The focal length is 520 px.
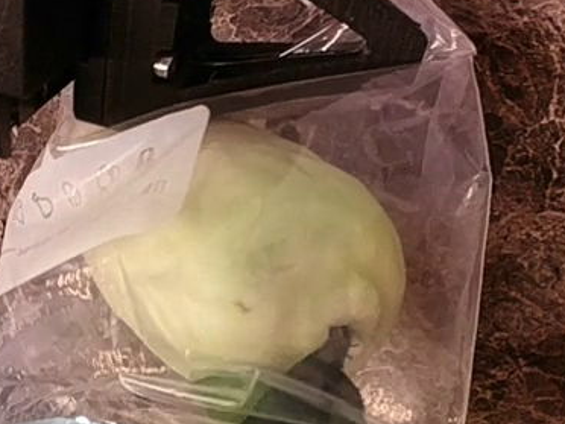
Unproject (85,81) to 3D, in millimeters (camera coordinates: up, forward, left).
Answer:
(32, 119, 48)

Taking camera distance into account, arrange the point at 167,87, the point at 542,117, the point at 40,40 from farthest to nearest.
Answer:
1. the point at 542,117
2. the point at 167,87
3. the point at 40,40

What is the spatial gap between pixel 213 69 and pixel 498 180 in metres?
0.089

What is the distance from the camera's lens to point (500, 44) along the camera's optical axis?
0.152m

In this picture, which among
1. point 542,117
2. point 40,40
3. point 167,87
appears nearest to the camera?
point 40,40

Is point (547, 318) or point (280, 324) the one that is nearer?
point (280, 324)

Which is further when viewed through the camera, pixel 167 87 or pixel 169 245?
pixel 167 87

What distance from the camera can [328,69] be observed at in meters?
0.127

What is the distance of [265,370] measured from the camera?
0.102m

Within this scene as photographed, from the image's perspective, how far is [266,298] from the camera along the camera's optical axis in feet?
0.320

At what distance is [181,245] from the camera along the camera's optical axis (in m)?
0.100

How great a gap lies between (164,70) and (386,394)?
0.116 metres

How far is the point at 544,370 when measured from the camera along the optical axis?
13.2cm

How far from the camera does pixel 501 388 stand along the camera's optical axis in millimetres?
138

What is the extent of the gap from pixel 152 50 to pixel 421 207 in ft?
0.298

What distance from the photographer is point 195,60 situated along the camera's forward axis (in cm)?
13.3

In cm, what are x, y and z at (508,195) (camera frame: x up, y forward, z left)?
(0.5, 14.6, -6.7)

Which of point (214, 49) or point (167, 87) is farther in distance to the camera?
point (214, 49)

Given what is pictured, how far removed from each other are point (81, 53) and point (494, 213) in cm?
12.3

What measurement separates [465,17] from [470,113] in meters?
0.035

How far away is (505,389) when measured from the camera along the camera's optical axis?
0.138m

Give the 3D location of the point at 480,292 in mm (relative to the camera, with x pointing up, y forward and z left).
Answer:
(-24, 147, -59)

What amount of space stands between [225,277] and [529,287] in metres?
0.093
